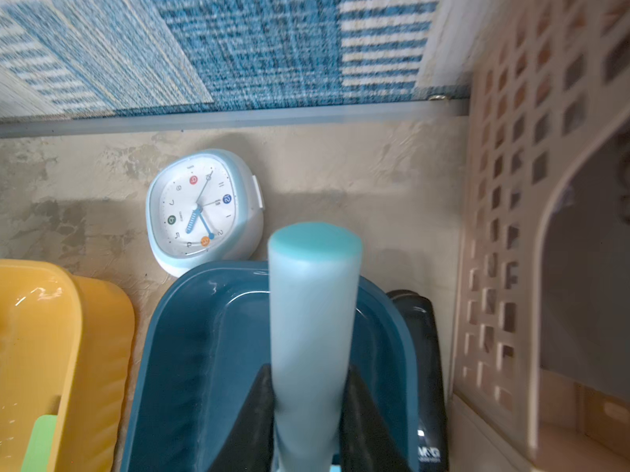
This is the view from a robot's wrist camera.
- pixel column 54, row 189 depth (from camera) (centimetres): 28
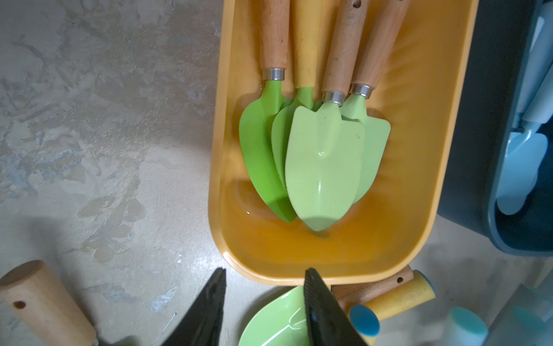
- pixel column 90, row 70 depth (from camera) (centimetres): 15
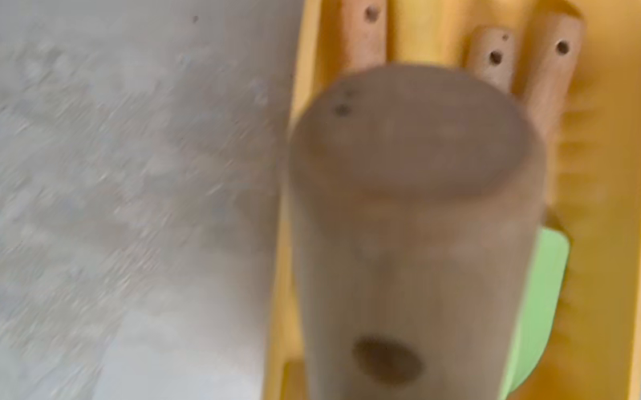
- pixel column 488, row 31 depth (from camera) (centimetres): 25
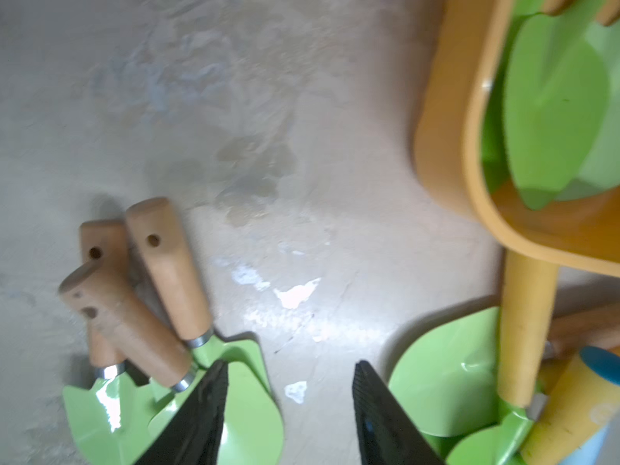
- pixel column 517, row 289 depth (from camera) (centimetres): 17
